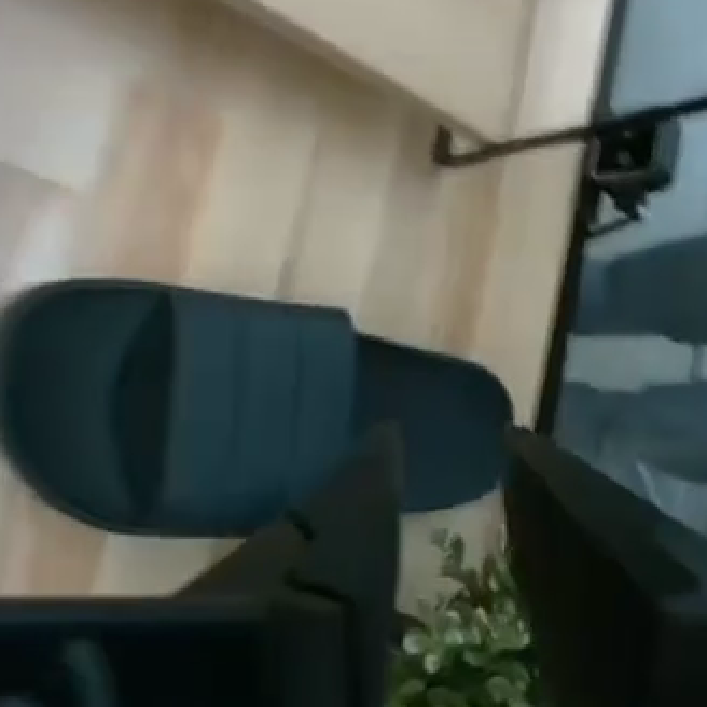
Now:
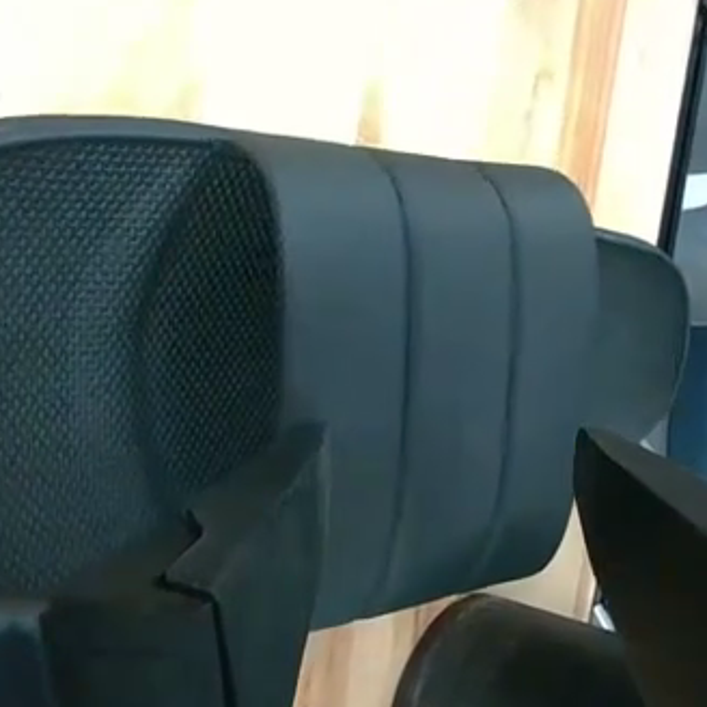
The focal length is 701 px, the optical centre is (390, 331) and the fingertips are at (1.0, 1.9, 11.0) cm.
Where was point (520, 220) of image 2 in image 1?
[303, 330]
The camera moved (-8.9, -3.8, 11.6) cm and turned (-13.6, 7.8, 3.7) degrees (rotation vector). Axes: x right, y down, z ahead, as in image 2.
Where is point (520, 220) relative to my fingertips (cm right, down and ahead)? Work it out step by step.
Match in image 1: (303, 330)
Lens distortion: small
Without the rotation = (303, 330) rotated by (13.6, -7.8, -3.7) degrees = (194, 167)
Shift in x = 194 - 520 = -326 px
Pixels from centre = 194 - 390 = -196 px
Depth = (focal length · move right - pixels from centre · move ahead) / shift = (701 · (-8.9) - (-196) · 11.6) / (-326) = (-6238.9 - (-2273.6)) / (-326) = -3965.3 / (-326) = 12.2 cm
Right of the camera = (x - centre x) · depth / focal length = (520 - 390) · 12.2 / 701 = 2.3 cm
Down from the camera = (y - centre y) · depth / focal length = (220 - 331) · 12.2 / 701 = -1.9 cm
Offset = (right, down, depth) - fingertips = (2.3, -1.9, 12.2) - (1.0, 1.9, 11.0) = (1.3, -3.8, 1.2) cm
Between the fingers? no
